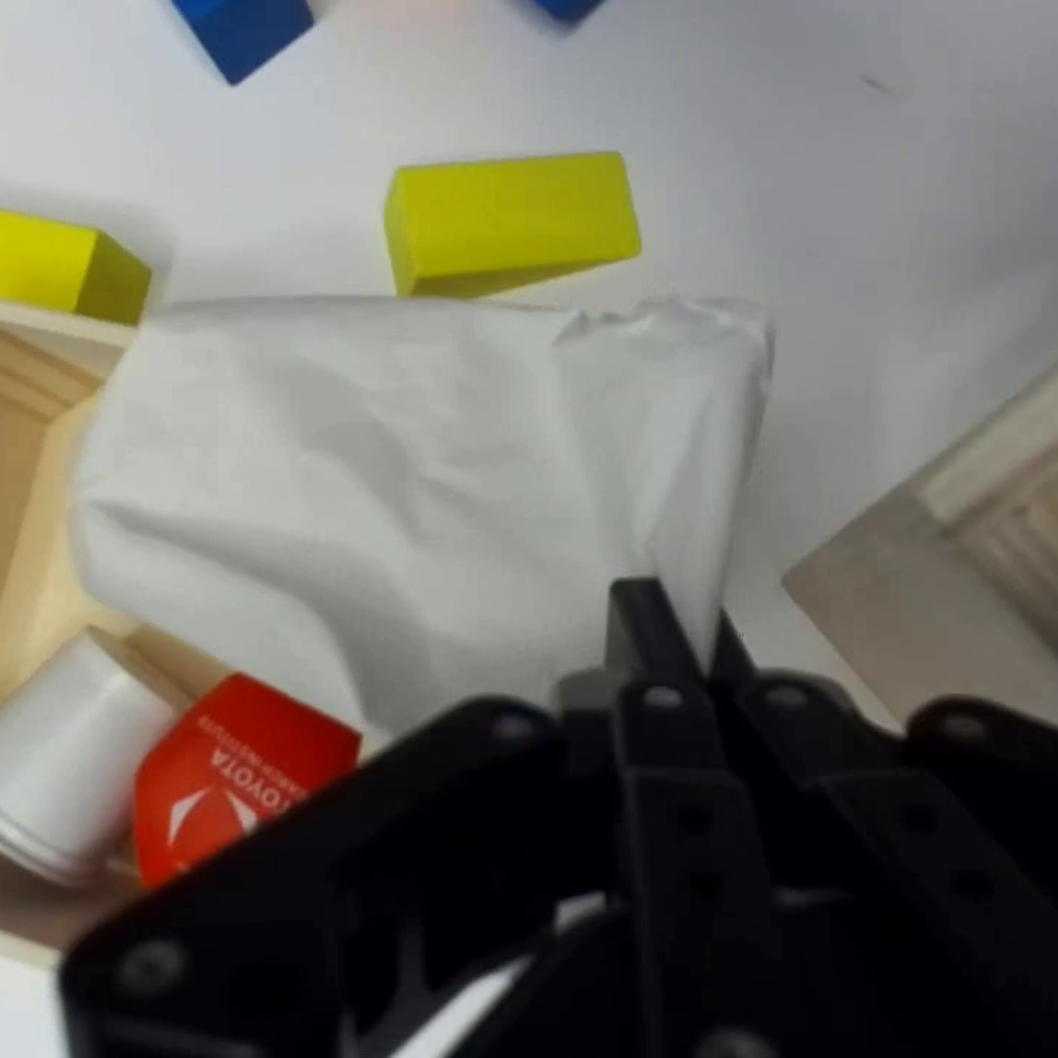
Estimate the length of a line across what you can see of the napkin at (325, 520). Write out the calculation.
True size ~ 10.3 cm
Edges: (69, 519), (735, 522)
Size in pixels = sqrt((735 - 69)**2 + (522 - 519)**2) = 666 px
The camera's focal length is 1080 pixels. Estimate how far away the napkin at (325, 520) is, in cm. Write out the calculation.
Depth = focal length * true size / size in pixels = 1080 * 10.3 / 666 = 16.7 cm
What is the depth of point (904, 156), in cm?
26.4
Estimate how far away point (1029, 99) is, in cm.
26.0
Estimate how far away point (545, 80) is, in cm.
28.2
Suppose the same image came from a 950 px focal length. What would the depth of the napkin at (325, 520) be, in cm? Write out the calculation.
Depth = focal length * true size / size in pixels = 950 * 10.3 / 666 = 14.7 cm
